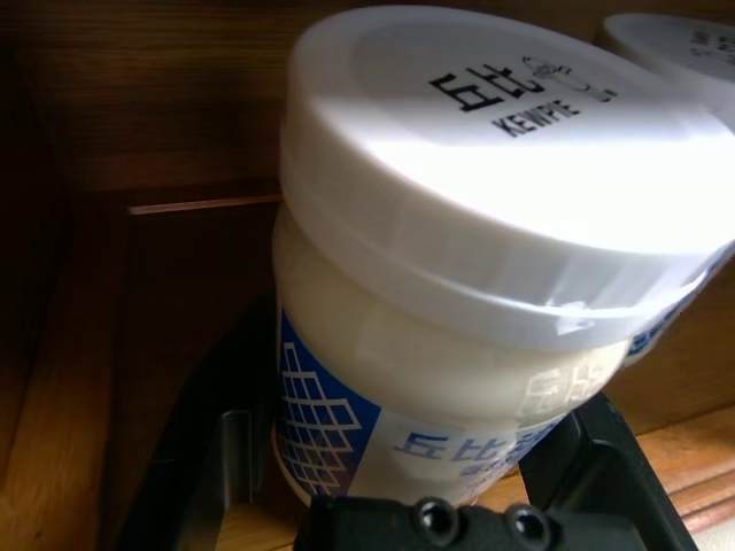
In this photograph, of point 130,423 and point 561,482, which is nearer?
point 561,482

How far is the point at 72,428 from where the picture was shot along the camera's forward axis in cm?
12.2

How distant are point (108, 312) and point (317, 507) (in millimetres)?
126

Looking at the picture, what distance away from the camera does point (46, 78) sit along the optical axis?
0.506ft

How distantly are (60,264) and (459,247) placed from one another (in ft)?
0.553

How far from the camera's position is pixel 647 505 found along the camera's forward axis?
6.5 centimetres

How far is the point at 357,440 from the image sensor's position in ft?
0.224

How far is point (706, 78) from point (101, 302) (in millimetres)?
179

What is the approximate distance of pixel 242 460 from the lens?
0.244 ft

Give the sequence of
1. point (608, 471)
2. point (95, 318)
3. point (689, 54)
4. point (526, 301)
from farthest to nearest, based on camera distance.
1. point (95, 318)
2. point (689, 54)
3. point (608, 471)
4. point (526, 301)

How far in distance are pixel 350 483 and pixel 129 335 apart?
0.104 metres

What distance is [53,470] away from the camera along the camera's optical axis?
11.4cm

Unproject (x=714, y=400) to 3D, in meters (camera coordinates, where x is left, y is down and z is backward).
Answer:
(-0.119, 0.042, -0.153)

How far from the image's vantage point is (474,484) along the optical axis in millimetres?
77

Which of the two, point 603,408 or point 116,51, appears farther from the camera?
point 116,51

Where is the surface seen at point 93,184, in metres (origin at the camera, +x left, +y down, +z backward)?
(0.113, -0.039, -0.185)

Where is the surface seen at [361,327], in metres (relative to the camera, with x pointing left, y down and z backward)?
(0.001, 0.006, -0.057)

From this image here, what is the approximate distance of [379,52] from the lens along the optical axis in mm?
61

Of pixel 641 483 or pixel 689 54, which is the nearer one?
pixel 641 483

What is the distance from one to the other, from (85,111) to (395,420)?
0.558 feet

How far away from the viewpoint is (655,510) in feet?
0.212

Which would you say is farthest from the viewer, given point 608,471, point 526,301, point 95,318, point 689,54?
point 95,318

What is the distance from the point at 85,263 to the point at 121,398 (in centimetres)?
6.3
